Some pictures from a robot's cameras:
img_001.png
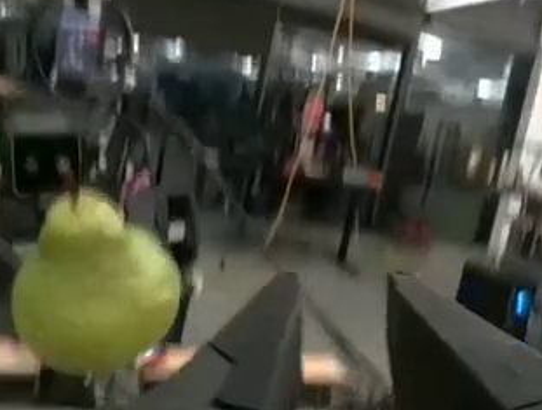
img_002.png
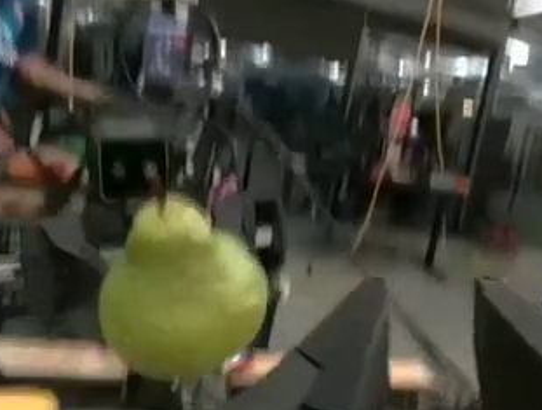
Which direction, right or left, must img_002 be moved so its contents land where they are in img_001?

Left.

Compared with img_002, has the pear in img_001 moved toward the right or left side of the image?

Left.

